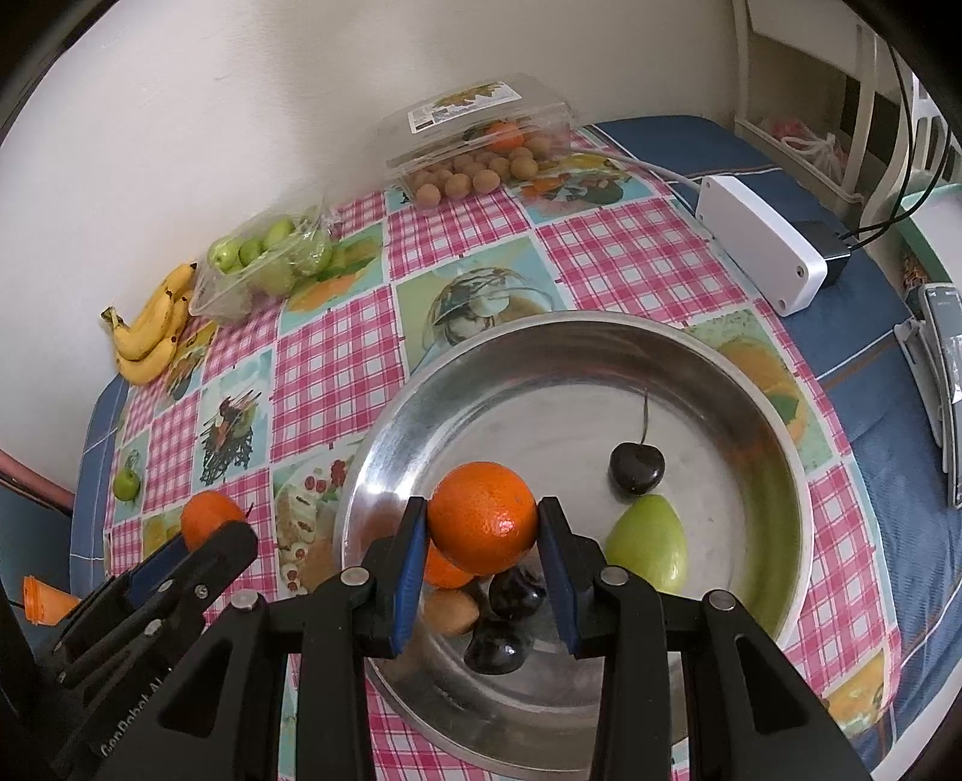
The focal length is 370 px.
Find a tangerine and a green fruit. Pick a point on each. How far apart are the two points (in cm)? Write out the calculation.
Tangerine: pixel (482, 510), depth ≈ 10.4 cm
Green fruit: pixel (646, 543), depth ≈ 13.4 cm
Difference in the image plane ≈ 7.2 cm
Depth difference = 13.4 − 10.4 = 3.0 cm
Straight-line distance = √(difference in the image plane² + depth difference²) = √(7.2² + 3.0²) = 7.8 cm
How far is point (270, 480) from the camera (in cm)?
24.1
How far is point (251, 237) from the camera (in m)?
0.355
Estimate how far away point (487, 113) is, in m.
0.240
